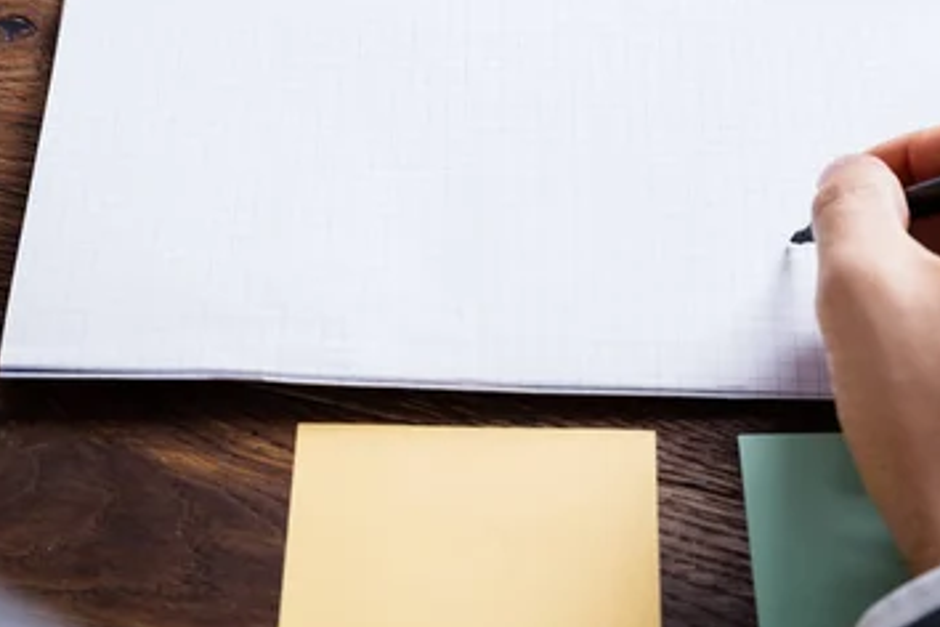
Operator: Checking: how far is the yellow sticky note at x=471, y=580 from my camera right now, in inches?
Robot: About 22.7 inches from the camera.
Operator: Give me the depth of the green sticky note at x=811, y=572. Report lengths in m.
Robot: About 0.577 metres.
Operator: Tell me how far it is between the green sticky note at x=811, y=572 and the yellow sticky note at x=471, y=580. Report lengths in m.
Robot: approx 0.078 metres
